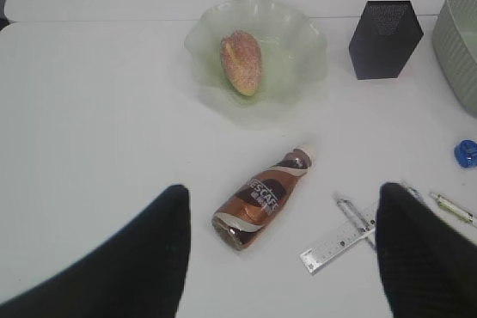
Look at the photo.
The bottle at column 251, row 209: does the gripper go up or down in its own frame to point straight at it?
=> Down
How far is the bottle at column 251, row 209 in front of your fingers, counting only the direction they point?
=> 32.3 centimeters
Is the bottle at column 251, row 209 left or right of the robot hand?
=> Left
